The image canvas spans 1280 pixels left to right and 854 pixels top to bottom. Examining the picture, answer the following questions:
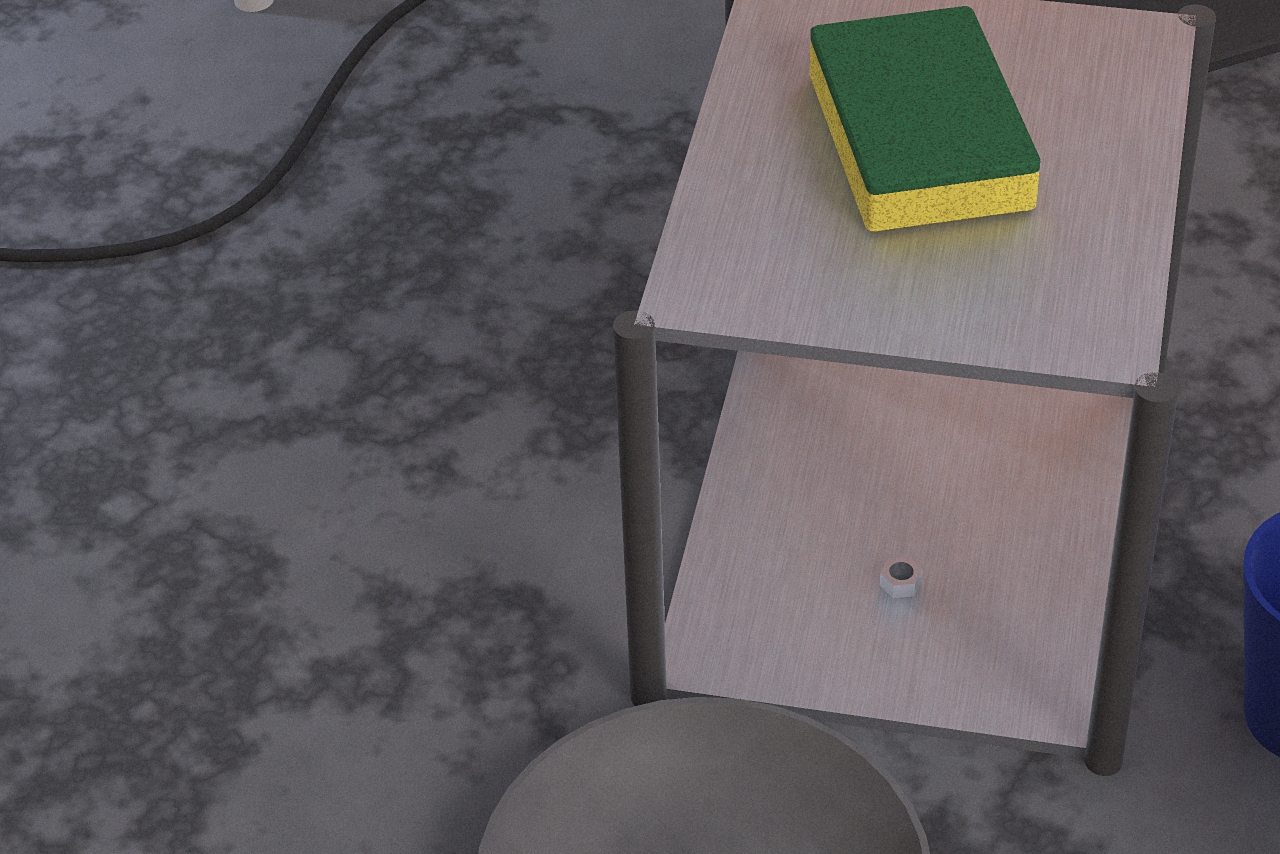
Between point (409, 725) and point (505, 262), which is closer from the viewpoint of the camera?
point (409, 725)

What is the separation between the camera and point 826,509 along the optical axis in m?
1.235

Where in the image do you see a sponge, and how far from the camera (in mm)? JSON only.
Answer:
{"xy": [922, 119], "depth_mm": 1062}

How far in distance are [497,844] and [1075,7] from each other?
0.420 metres

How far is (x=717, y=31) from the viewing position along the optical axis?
1504 mm

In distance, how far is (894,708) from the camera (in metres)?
1.152

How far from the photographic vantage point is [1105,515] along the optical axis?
1228 mm

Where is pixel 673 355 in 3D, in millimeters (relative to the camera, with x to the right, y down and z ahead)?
(16, -34, 1320)

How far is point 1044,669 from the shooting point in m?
1.165

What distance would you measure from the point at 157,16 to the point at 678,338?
61.3 centimetres

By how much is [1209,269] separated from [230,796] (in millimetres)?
548

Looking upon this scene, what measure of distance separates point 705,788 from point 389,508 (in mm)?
221

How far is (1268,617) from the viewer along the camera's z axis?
3.534 ft

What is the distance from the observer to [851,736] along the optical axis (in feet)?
3.775

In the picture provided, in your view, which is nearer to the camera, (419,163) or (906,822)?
(906,822)

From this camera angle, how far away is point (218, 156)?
1438 mm

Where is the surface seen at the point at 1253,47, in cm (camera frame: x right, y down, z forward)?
(32.6, -20.2, 146.5)
